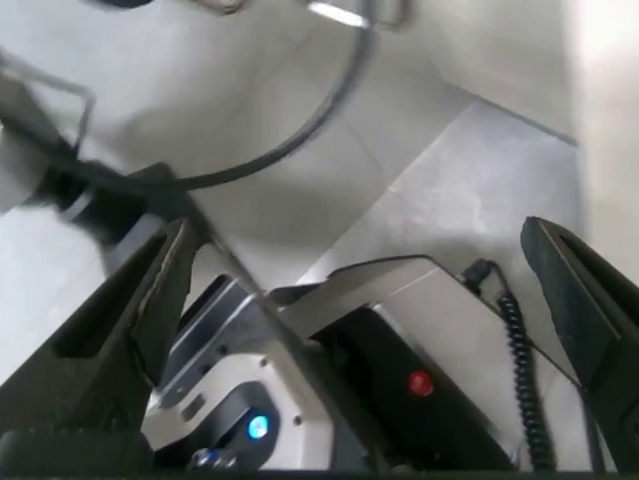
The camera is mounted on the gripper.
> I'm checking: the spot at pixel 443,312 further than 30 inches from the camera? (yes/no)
No.
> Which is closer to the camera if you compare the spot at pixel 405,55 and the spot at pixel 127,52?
The closer one is the spot at pixel 127,52.
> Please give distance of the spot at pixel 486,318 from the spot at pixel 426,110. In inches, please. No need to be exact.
Estimated: 18 inches.
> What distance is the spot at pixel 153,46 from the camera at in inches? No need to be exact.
The camera is 24 inches from the spot at pixel 153,46.
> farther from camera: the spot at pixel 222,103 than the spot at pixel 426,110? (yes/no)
No.
